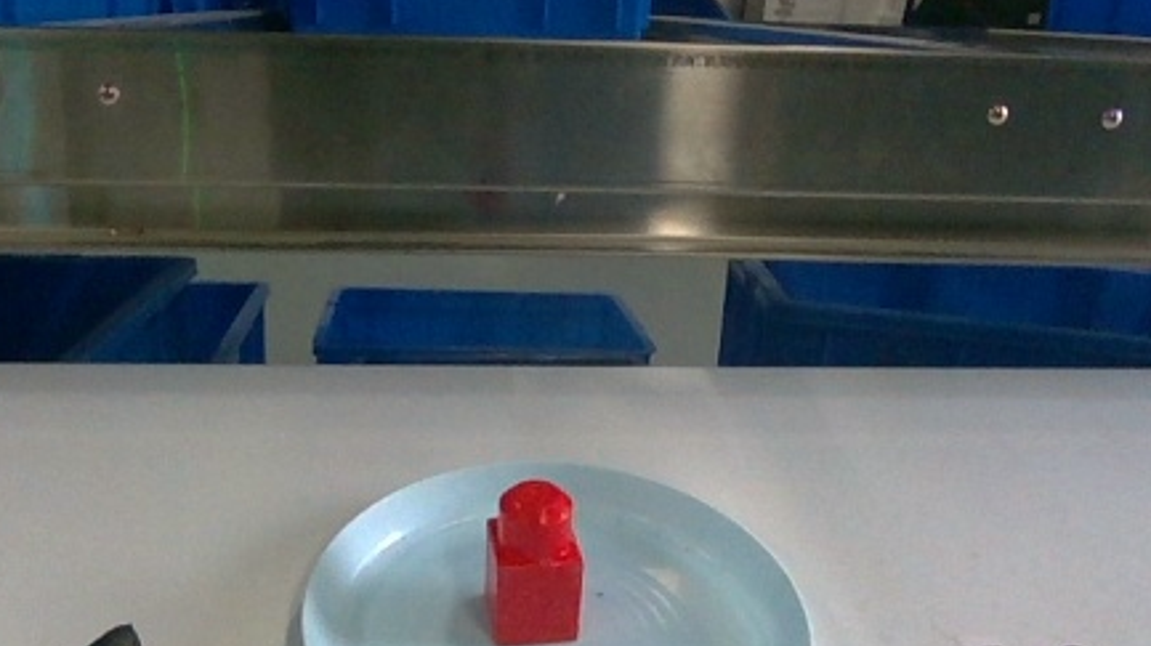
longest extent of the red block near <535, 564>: 6.2 centimeters
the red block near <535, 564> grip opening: 3.2 centimeters
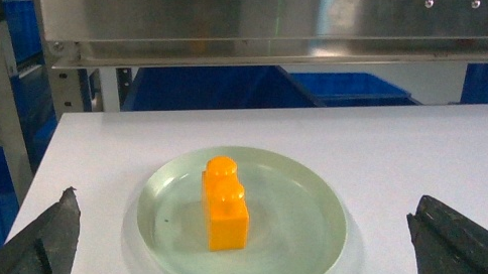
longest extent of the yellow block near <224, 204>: 7.8 centimeters
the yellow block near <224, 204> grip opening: 3.6 centimeters
